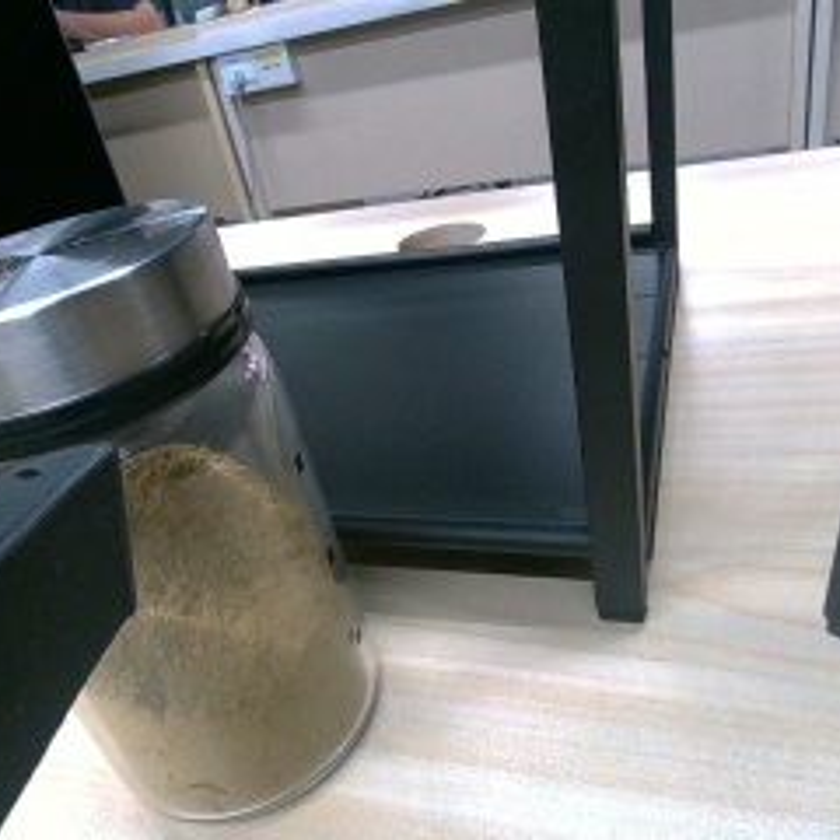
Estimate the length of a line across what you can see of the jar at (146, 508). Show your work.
Actual span ≈ 8.6 cm
Edges: (12, 239), (290, 796)
Apparent span = √((290 − 12)² + (796 − 239)²) = 623 px
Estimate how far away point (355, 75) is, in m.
1.304
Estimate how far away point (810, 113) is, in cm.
113.1
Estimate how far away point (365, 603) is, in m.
0.148
